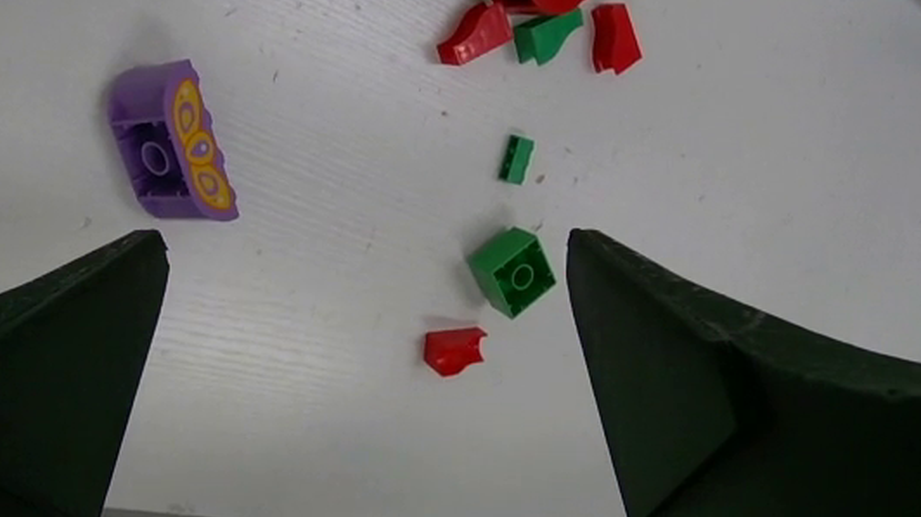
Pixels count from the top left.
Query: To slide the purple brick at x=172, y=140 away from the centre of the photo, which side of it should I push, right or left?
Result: right
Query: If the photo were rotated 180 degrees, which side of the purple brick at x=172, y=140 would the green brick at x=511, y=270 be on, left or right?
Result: left
